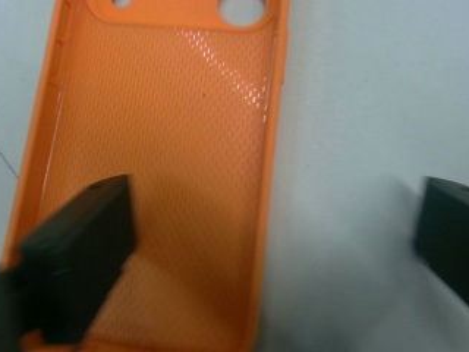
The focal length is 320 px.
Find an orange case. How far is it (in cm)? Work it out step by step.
Location: (157, 100)
Opposite edges: (25, 158), (269, 184)
Apparent size = √((269 − 25)² + (184 − 158)²) = 245 px
True size ≈ 7.4 cm
Distance from the camera = focal length × true size ÷ apparent size = 320 × 7.4 ÷ 245 = 9.7 cm
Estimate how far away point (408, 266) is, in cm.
9.6
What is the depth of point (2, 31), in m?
0.115
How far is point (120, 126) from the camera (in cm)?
10.6
